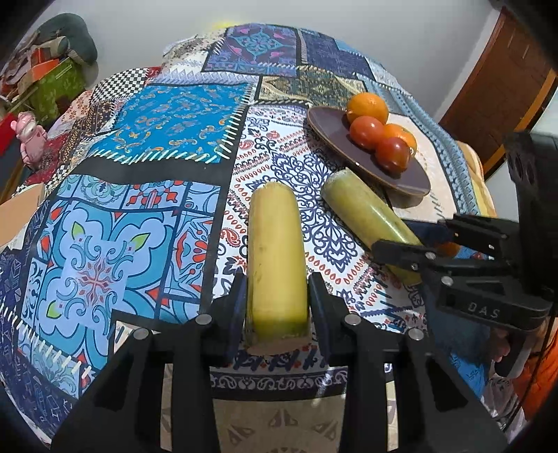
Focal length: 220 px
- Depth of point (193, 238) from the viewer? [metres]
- It's 0.143 metres away.
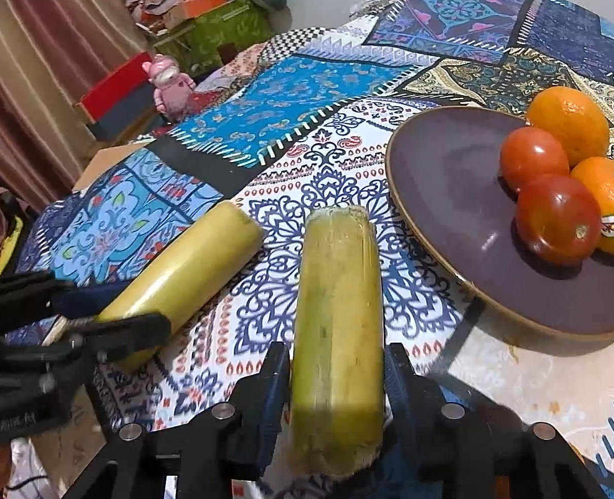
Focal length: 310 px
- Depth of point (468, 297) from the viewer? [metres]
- It's 0.135 metres away.
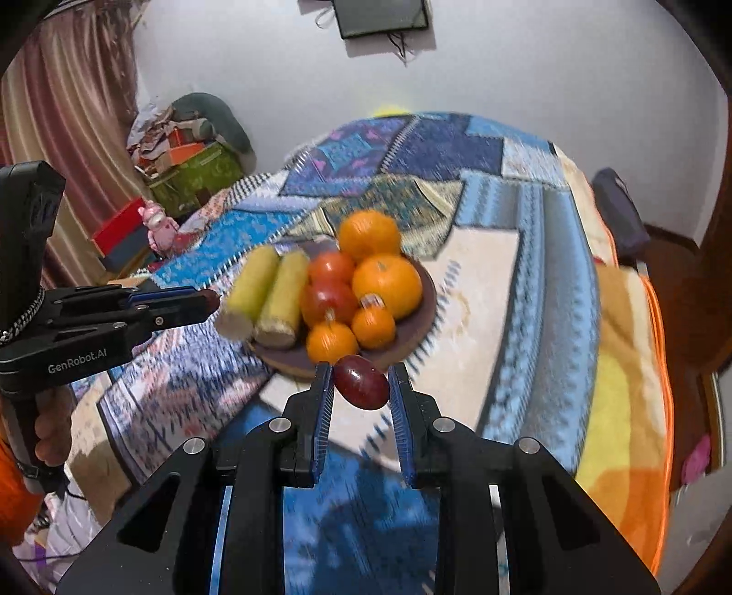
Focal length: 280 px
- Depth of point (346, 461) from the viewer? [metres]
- It's 0.173 metres away.
